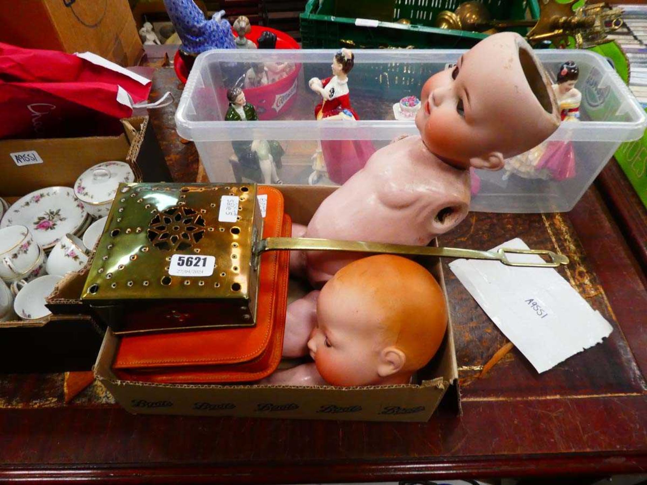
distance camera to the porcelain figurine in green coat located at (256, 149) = 0.81 metres
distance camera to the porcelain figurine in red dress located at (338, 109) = 0.82 metres
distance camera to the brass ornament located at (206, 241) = 0.57 metres
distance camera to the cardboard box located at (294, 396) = 0.58 metres
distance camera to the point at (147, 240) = 0.57 metres
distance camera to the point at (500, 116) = 0.53 metres
